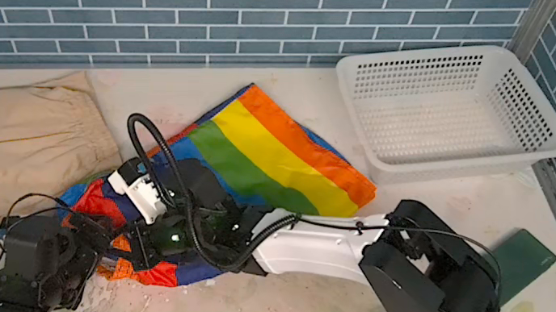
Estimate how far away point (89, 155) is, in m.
1.05
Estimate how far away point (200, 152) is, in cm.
108.2
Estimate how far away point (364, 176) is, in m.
1.04
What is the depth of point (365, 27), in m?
1.21
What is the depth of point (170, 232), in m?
0.80
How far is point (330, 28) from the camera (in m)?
1.20
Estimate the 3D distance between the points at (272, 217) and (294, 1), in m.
0.57
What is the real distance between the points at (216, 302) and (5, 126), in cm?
50.4
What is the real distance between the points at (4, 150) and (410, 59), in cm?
77.0
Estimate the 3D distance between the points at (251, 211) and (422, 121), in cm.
55.0
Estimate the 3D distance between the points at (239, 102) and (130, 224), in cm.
40.6
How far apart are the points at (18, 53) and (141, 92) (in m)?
0.29
